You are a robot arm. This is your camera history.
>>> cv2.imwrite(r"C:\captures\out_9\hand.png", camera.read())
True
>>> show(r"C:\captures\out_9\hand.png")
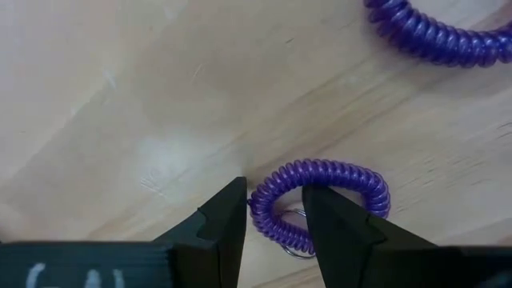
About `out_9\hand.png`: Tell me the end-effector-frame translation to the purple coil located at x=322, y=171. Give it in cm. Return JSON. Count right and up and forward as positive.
{"right_cm": 1.2, "up_cm": 1.6, "forward_cm": -1.3}
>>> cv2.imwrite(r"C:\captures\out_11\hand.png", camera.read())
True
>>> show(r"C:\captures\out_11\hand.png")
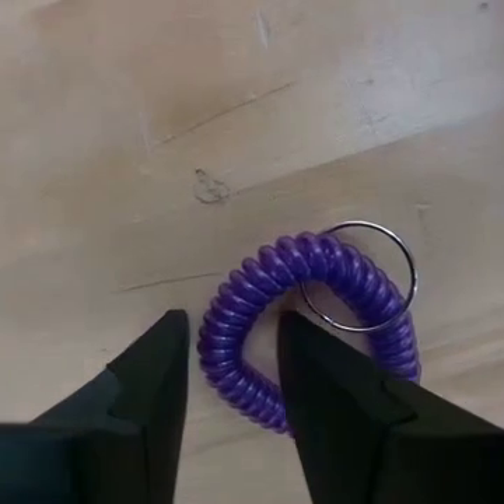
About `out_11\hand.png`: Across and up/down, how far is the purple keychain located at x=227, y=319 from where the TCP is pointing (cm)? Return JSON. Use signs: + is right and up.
{"right_cm": -0.5, "up_cm": 1.2}
